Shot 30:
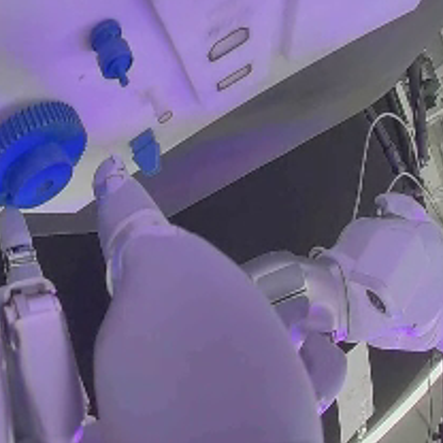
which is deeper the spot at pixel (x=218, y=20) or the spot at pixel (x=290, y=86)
spot at pixel (x=290, y=86)

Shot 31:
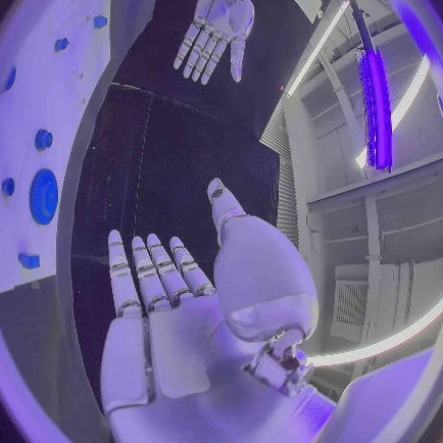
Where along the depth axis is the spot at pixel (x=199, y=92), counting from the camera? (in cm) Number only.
77.7

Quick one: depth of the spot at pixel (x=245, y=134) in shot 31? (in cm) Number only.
104.3

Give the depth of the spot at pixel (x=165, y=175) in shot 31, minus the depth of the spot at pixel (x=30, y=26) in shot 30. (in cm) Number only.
68.7

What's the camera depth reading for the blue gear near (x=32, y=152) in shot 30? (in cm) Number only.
11.1

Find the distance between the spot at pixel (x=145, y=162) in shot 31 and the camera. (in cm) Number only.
70.6

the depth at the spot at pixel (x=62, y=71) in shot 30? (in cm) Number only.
10.4

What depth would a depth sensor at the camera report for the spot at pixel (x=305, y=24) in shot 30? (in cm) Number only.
17.0

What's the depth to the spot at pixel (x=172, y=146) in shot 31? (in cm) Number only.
77.9

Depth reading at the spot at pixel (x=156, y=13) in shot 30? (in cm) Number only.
10.9

